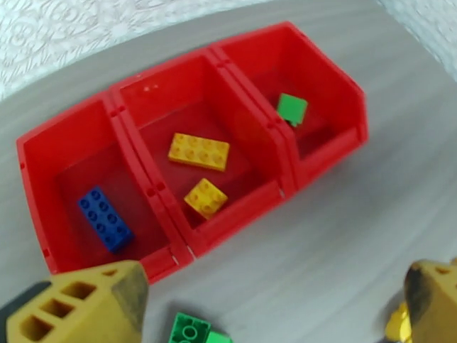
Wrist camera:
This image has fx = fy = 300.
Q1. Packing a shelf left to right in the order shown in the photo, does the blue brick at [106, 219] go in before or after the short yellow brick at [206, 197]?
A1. Before

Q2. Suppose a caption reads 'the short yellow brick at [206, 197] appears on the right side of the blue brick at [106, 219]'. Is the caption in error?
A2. No

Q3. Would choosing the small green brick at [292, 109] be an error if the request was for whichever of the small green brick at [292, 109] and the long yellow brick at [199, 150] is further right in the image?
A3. No

